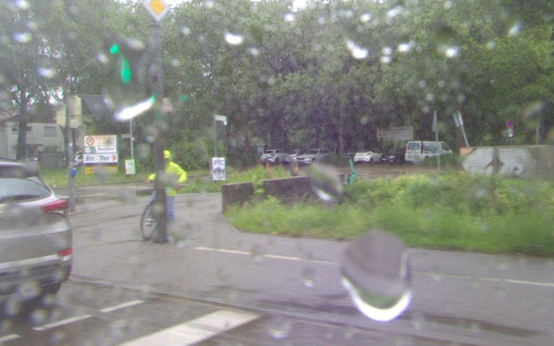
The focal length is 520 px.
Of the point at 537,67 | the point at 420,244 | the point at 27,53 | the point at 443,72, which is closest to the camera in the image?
the point at 420,244

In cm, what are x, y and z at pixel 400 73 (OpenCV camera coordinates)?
(966, -747, 3947)

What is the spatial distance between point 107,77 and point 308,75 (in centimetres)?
1735

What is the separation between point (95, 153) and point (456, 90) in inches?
1177

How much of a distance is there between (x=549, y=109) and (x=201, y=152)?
2376cm

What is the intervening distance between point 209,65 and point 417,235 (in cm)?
4930

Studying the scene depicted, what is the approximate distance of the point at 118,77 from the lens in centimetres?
4666

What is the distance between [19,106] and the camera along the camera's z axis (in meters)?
56.5

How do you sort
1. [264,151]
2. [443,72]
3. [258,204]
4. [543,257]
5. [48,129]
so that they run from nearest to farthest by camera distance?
[543,257] → [258,204] → [443,72] → [264,151] → [48,129]

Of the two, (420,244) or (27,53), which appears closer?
(420,244)

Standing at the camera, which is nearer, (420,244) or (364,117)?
(420,244)

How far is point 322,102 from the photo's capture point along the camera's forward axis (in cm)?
4302

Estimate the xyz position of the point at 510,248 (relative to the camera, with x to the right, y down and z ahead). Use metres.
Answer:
(3.40, 1.06, 7.29)

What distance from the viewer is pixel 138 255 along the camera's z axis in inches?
335

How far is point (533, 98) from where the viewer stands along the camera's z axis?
30.2m

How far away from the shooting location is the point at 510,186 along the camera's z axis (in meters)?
13.8

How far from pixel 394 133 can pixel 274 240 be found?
4350cm

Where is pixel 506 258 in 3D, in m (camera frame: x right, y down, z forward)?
(3.31, 1.18, 7.21)

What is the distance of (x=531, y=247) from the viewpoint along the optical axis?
7088 millimetres

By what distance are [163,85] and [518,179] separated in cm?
1119

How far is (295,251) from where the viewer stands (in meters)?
8.19

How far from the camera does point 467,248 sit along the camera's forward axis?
301 inches

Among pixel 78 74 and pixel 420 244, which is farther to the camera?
pixel 78 74
